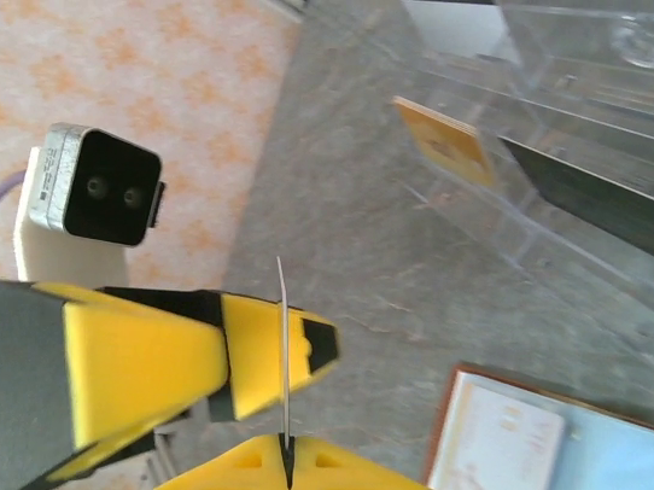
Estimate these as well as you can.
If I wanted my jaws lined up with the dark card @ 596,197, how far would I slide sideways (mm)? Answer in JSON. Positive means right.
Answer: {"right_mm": 122}
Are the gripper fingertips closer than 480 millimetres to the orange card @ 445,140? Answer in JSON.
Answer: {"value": true}
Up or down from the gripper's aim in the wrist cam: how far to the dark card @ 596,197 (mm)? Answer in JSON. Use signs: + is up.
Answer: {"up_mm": 21}
